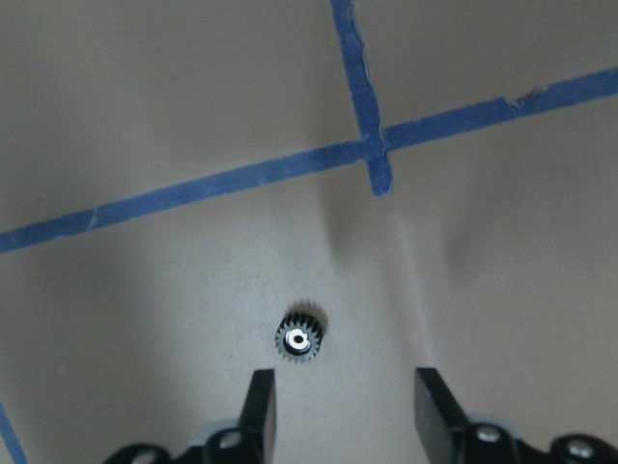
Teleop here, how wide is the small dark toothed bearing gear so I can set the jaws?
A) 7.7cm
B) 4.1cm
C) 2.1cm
C)
